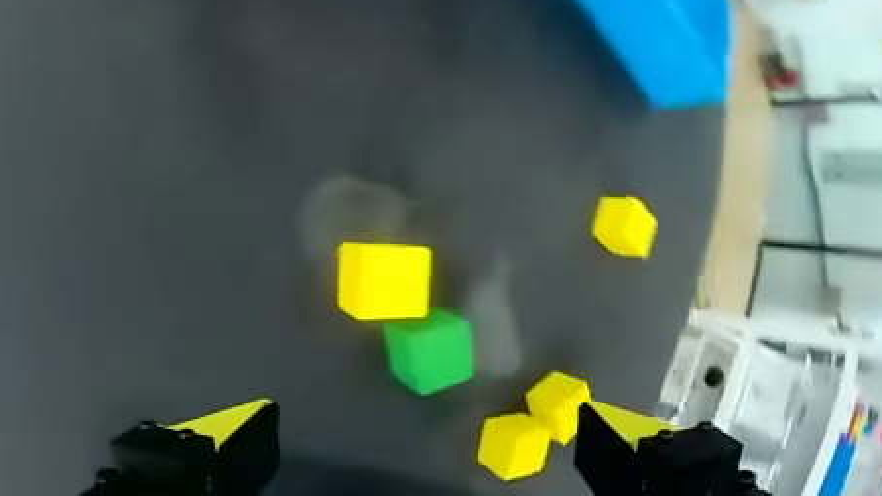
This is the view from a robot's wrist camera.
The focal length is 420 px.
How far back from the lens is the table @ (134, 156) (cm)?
Around 13.0 centimeters

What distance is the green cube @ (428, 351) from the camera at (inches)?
Around 6.8 inches

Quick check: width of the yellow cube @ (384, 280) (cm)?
Around 3.9 centimeters

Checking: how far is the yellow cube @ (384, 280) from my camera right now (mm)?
Around 160 millimeters

